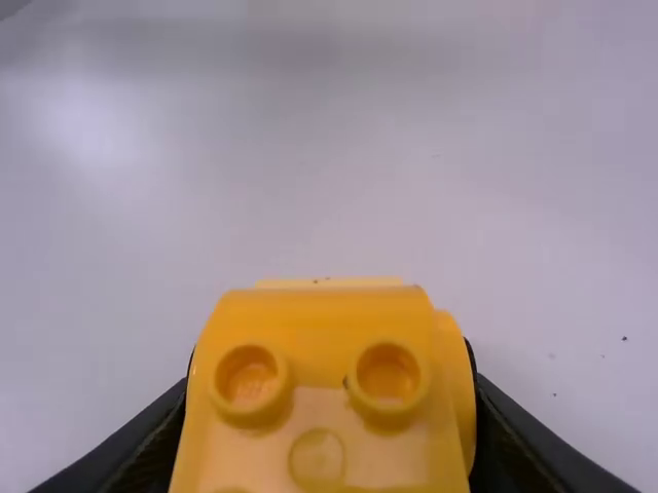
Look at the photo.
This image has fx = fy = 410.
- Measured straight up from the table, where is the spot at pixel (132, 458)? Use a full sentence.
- Relative to the table, the height of the spot at pixel (132, 458) is 4.3 cm.
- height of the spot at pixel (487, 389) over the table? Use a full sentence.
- Measured up from the table, the spot at pixel (487, 389) is at 2.8 cm.
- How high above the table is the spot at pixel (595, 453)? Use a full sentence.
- Measured up from the table, the spot at pixel (595, 453) is at 0.0 cm.
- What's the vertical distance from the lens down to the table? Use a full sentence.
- The lens's height over the table is 10.9 cm.
